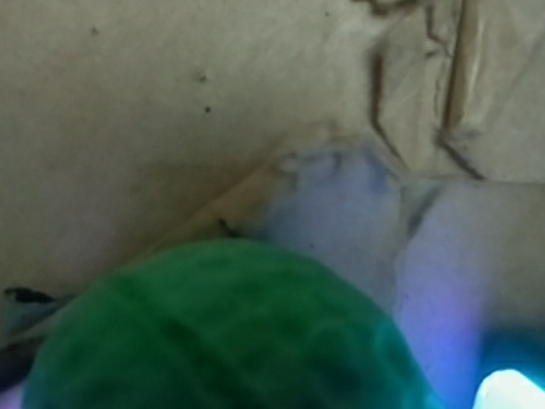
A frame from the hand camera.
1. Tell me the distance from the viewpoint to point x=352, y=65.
roughly 5.6 cm
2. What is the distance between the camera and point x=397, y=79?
roughly 5.6 cm
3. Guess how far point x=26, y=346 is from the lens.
roughly 6.1 cm
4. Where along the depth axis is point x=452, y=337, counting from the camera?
roughly 5.9 cm
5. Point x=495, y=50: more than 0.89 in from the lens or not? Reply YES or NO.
YES
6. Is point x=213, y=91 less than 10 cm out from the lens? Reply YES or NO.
YES
